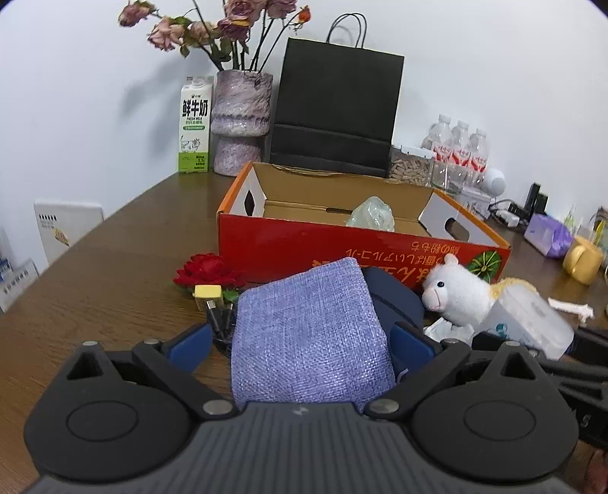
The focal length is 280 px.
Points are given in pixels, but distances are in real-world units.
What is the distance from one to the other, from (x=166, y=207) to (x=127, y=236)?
4.29 inches

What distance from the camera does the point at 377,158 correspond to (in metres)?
0.58

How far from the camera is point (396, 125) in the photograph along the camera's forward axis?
646mm

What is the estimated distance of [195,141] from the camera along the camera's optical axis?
0.59 m

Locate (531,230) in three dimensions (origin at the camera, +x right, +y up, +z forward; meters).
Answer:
(0.563, 0.059, 0.527)

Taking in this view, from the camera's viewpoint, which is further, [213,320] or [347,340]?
[213,320]

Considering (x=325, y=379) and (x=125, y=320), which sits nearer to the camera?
(x=325, y=379)

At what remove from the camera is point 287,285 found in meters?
0.21

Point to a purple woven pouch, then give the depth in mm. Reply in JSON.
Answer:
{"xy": [308, 334], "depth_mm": 169}

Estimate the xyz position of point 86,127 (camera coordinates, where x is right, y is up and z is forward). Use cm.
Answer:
(-68.6, 40.3, 64.0)

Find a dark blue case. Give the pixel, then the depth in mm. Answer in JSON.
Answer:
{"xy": [395, 300], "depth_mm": 212}

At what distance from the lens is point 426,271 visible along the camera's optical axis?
27.4 cm

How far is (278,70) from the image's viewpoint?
58.8cm

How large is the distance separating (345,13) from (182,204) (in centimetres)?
59.7

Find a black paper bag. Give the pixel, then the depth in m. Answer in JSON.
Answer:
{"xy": [334, 110], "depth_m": 0.541}

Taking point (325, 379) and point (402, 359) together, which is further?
point (325, 379)

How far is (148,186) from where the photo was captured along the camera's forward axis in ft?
2.43

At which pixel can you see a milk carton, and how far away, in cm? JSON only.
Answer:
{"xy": [194, 129], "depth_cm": 57.2}

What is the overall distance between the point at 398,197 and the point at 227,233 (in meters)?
0.34

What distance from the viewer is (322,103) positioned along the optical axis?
0.54 meters

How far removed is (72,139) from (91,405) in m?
1.02

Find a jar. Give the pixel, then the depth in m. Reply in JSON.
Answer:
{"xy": [410, 165], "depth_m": 0.588}

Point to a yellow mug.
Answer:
(581, 258)
